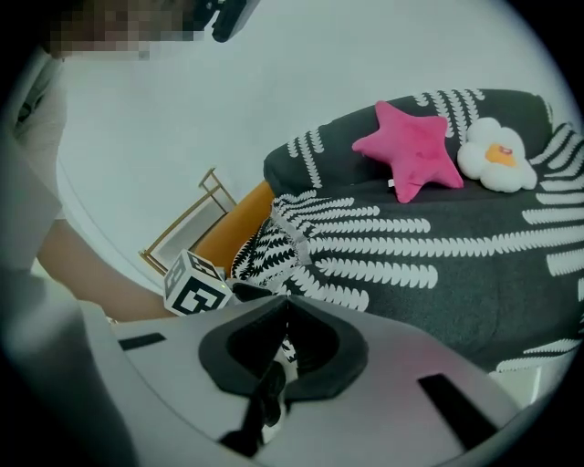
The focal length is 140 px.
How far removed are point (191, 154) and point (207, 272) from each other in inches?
51.86

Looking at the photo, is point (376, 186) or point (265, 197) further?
point (265, 197)

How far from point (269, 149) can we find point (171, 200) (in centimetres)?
84.8

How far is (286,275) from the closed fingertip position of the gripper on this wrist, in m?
0.245

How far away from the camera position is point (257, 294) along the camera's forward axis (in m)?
0.273

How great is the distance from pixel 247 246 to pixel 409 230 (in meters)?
0.566

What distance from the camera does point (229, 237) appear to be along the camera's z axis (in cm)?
55.6

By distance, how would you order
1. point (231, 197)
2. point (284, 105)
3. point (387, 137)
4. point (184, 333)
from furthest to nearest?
point (231, 197) > point (284, 105) > point (387, 137) > point (184, 333)

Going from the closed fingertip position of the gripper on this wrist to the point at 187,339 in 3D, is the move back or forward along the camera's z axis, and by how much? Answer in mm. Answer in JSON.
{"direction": "back", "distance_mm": 65}

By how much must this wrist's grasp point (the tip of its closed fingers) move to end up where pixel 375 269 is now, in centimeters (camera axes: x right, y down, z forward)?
(18.3, 2.9, 15.1)

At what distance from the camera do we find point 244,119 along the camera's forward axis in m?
0.650

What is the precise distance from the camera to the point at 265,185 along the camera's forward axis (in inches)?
29.35

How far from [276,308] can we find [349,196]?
506 millimetres

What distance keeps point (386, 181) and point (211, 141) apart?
1.144 m

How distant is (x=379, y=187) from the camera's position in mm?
454

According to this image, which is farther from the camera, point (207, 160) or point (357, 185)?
point (207, 160)

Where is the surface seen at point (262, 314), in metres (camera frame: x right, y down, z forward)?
(-0.017, 0.050, 0.074)

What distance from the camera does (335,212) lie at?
0.461m

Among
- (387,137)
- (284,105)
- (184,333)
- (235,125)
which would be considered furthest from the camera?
(235,125)

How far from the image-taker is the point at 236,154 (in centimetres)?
84.9

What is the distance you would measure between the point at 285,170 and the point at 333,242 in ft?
1.650

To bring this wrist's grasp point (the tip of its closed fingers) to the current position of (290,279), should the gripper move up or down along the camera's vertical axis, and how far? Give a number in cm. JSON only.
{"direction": "down", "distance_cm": 6.7}

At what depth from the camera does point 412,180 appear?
309mm

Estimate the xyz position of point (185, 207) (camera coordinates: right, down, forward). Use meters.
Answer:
(-0.848, -0.185, 0.947)

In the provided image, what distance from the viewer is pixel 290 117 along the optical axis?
1.857 feet

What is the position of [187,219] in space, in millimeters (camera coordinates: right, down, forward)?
(-870, -93, 1001)

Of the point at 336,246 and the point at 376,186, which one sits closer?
the point at 336,246
